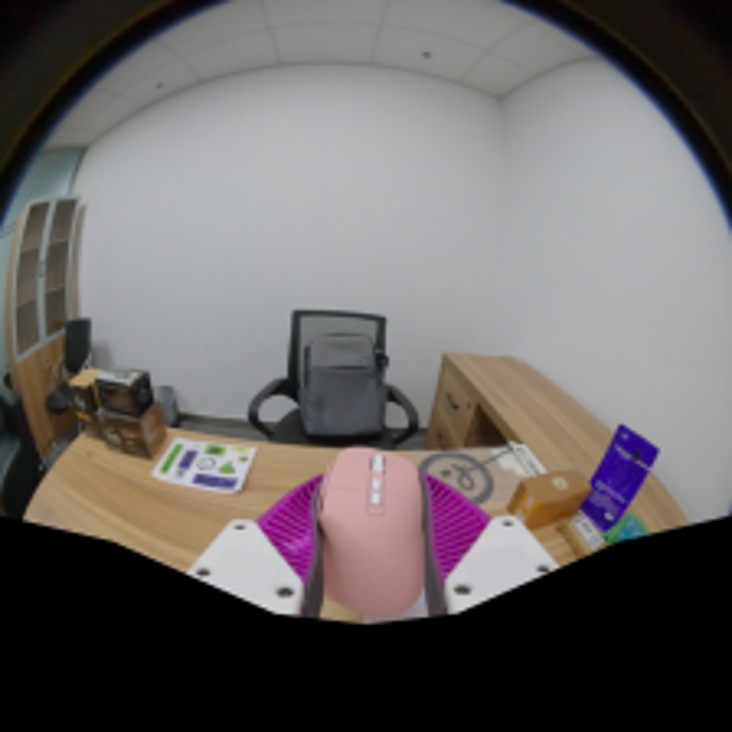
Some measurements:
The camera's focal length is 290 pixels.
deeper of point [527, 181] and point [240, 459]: point [527, 181]
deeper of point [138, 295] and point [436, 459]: point [138, 295]
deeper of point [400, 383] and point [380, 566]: point [400, 383]
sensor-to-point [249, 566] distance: 6.4 cm
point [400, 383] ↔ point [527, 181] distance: 151.9 cm
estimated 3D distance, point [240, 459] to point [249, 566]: 50.5 cm
